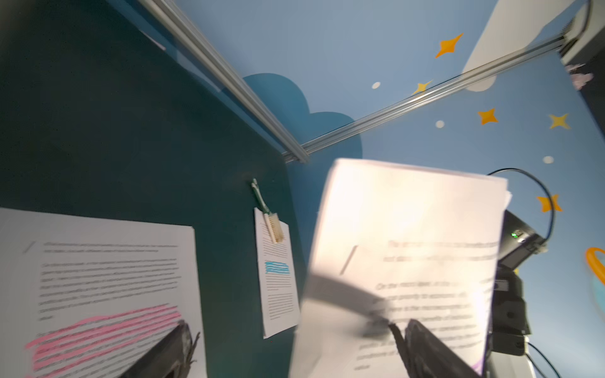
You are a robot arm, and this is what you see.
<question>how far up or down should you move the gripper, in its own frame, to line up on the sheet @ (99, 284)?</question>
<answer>down by 3.5 in</answer>
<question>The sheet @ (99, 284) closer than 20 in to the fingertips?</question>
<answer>yep</answer>
